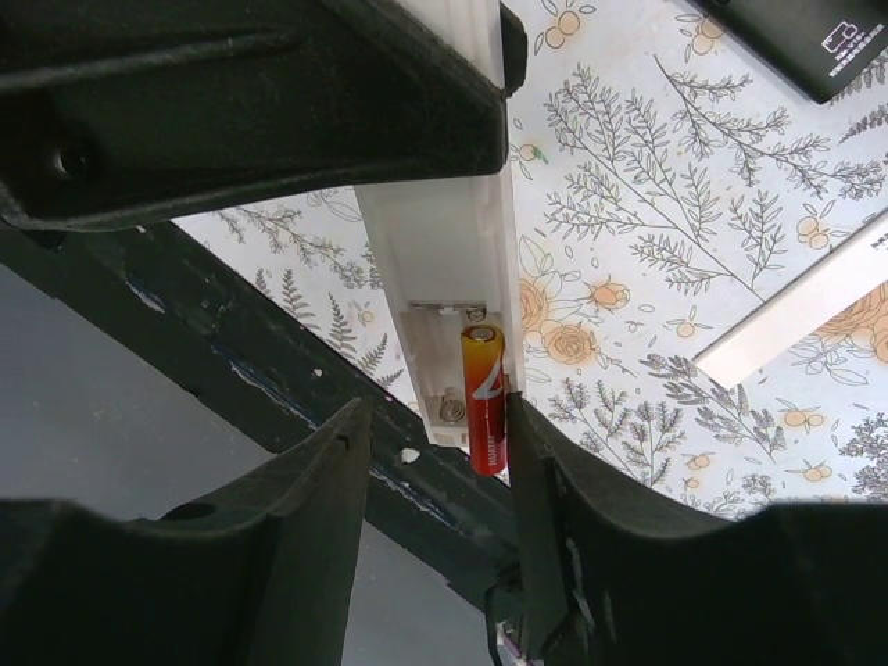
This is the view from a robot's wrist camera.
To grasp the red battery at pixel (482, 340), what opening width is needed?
1.0cm
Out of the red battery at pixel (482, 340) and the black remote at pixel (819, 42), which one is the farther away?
the black remote
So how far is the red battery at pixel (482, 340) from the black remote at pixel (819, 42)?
20.1cm
